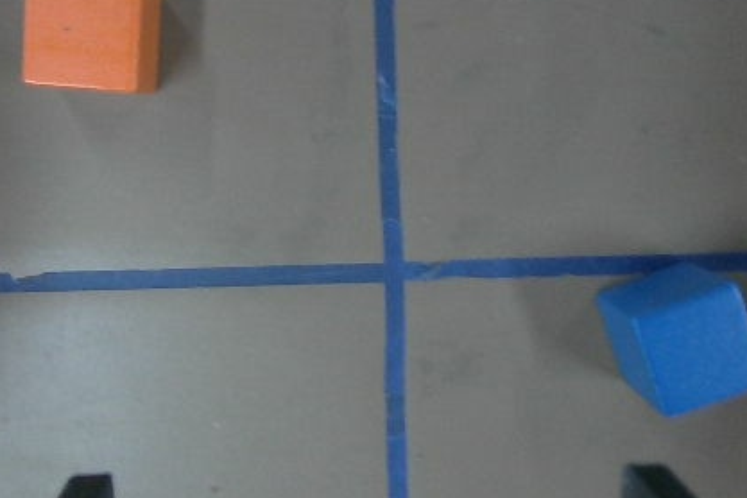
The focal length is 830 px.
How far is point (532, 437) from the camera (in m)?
0.421
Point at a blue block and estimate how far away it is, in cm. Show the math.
Position in the image: (681, 332)
Opposite edges: (660, 271), (705, 406)
Span in the image = √((705 − 660)² + (406 − 271)²) = 142 px
Actual span ≈ 6.5 cm
Distance = focal length × actual span / span in the image = 830 × 6.5 / 142 = 38.0 cm
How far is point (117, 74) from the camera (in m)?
0.356
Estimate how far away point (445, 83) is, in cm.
40.4
